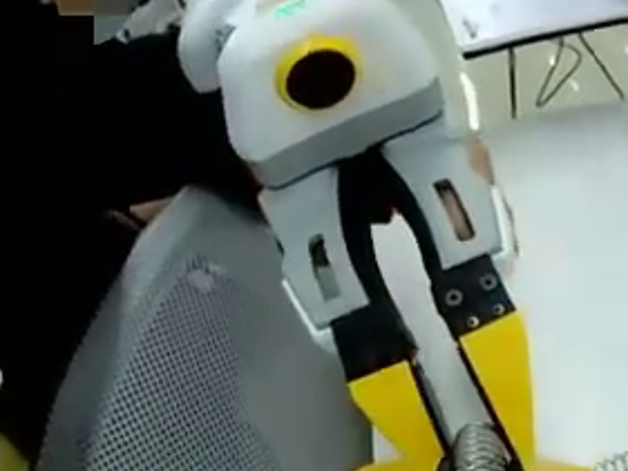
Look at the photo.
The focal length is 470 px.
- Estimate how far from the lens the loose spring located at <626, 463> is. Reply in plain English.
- The camera is 20.4 cm from the loose spring located at <626, 463>.
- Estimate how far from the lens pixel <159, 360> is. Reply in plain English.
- The camera is 25.6 cm from pixel <159, 360>.
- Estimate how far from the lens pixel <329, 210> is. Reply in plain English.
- The camera is 17.6 cm from pixel <329, 210>.
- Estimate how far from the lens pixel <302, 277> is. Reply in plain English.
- The camera is 16.9 cm from pixel <302, 277>.
